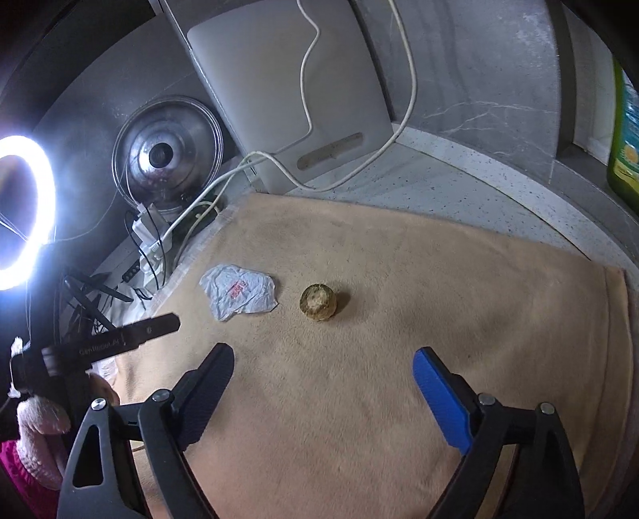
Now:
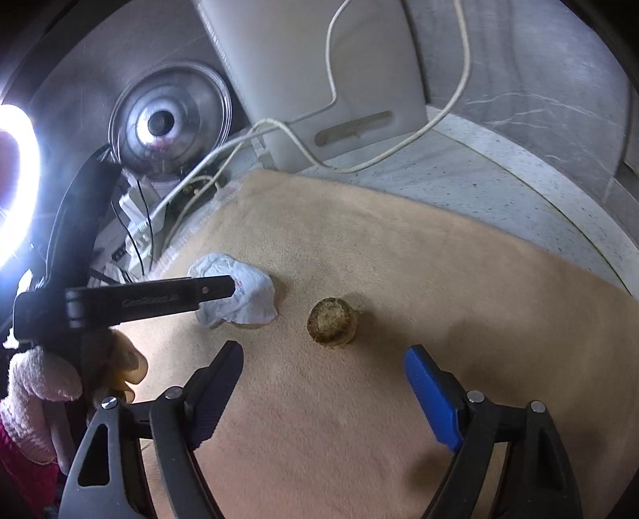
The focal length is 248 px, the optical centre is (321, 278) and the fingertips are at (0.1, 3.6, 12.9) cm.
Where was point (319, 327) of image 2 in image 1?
[308, 305]
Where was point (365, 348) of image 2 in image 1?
[344, 318]
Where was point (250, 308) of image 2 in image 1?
[256, 301]
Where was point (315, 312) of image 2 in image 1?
[304, 295]
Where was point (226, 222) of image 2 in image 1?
[229, 239]
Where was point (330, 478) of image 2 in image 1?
[325, 419]
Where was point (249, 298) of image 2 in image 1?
[254, 293]
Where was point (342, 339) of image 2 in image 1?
[326, 311]
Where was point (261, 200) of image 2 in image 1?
[256, 219]
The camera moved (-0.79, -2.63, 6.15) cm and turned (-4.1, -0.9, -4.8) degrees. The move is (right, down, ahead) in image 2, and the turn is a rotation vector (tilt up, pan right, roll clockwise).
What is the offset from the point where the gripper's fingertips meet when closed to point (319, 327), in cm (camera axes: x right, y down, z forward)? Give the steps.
Match in image 1: (308, 305)
Lens distortion: small
With the camera's turn undone = (308, 305) rotated by (4.1, 0.9, 4.8) degrees = (310, 286)
Parallax in y = 286 − 327 = -41 px
Pixels from centre = 286 − 278 = 8 px
Depth = (focal length × move down − pixels from centre × move ahead) ÷ parallax = (248 × (-2.63) − 8 × 6.15) ÷ (-41) = (-652.24 − 49.2) ÷ (-41) = -701.44 ÷ (-41) = 17.1 cm
Right of the camera = (x − centre x) × depth ÷ focal length = (319 − 321) × 17.1 ÷ 248 = -0.1 cm
Down from the camera = (y − centre y) × depth ÷ focal length = (327 − 278) × 17.1 ÷ 248 = 3.4 cm
From the fingertips = (right, down, depth) − fingertips = (-0.1, 3.4, 17.1) − (0.1, 3.6, 12.9) = (-0.2, -0.2, 4.2) cm
Would the fingertips close on that exact spot? no
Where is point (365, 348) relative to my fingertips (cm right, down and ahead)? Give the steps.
Match in image 1: (344, 318)
Lens distortion: small
With the camera's turn undone = (344, 318) rotated by (4.1, 0.9, 4.8) degrees = (345, 302)
Parallax in y = 302 − 348 = -46 px
Pixels from centre = 302 − 278 = 24 px
Depth = (focal length × move down − pixels from centre × move ahead) ÷ parallax = (248 × (-2.63) − 24 × 6.15) ÷ (-46) = (-652.24 − 147.6) ÷ (-46) = -799.84 ÷ (-46) = 17.4 cm
Right of the camera ≈ 3.2 cm
Down from the camera ≈ 5.1 cm
From the fingertips = (right, down, depth) − fingertips = (3.2, 5.1, 17.4) − (0.1, 3.6, 12.9) = (3.1, 1.5, 4.5) cm
Would the fingertips close on that exact spot? no
